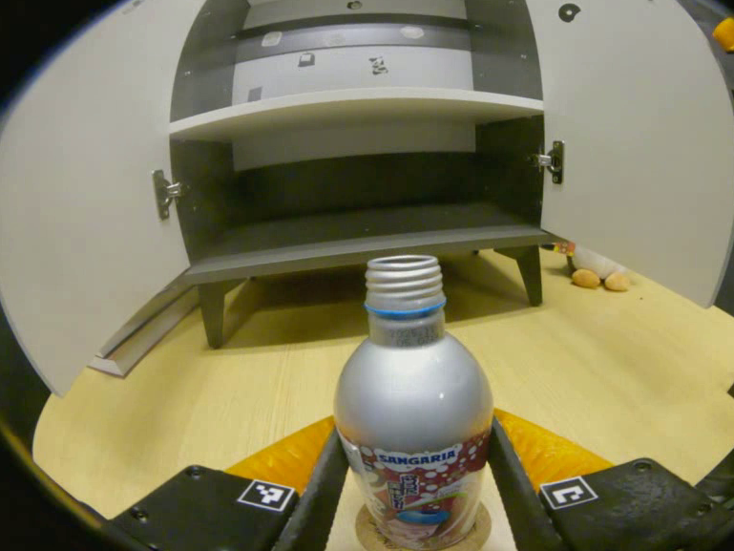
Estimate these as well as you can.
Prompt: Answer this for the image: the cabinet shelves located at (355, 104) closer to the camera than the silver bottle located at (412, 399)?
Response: No.

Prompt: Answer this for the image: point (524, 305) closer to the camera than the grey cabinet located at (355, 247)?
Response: No.

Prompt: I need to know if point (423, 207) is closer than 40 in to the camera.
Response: Yes.

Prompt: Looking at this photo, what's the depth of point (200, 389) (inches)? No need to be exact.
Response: 12

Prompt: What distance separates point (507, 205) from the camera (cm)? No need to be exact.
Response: 42

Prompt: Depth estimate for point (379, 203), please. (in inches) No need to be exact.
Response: 21

